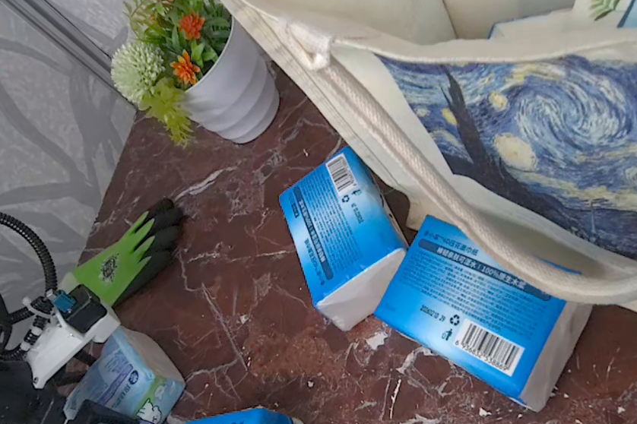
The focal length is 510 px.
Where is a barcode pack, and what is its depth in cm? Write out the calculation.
Position in the image: (343, 229)
Edge pixels: (300, 262), (391, 216)
Size in pixels = √((391 − 300)² + (262 − 216)²) = 102 px
Physical size ≈ 9.0 cm
Depth = focal length × physical size / size in pixels = 510 × 9.0 / 102 = 45.0 cm
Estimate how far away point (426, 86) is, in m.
0.33
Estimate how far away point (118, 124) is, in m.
0.92
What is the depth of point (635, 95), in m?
0.24
